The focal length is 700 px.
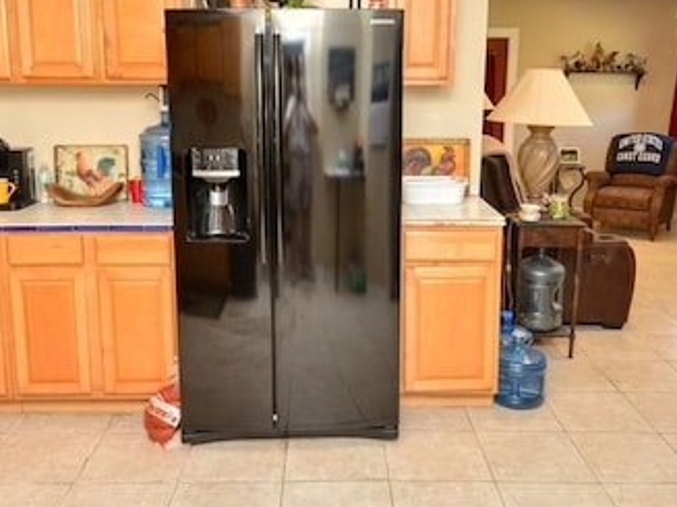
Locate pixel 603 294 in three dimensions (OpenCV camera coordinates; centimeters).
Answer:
(163, 25, 440)

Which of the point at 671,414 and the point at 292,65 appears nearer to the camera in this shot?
the point at 292,65

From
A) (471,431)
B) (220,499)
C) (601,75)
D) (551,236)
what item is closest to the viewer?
(220,499)

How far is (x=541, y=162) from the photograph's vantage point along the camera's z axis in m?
4.17

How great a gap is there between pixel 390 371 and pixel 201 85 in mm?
1394

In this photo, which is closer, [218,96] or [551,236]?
[218,96]

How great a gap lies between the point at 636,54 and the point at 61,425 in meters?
6.97

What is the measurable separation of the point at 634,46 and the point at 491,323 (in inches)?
223

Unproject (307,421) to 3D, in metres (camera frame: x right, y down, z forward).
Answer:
(-0.13, 0.70, 3.00)

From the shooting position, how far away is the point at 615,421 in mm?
3248

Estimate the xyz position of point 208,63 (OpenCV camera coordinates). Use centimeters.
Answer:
(-50, -73, 264)

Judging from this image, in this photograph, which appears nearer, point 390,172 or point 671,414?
point 390,172

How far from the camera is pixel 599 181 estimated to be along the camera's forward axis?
705cm

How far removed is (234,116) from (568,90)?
2174 millimetres

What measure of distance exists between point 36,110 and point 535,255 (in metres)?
2.86

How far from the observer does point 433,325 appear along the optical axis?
321 centimetres

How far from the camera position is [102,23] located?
309 centimetres

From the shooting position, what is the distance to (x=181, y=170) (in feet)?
8.97

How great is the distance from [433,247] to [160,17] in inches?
63.0

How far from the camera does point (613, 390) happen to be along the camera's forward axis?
357 cm

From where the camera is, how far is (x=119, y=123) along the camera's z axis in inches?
139

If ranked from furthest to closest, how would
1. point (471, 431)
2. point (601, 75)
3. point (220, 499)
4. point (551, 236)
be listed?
point (601, 75), point (551, 236), point (471, 431), point (220, 499)

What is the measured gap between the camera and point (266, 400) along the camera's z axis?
296cm
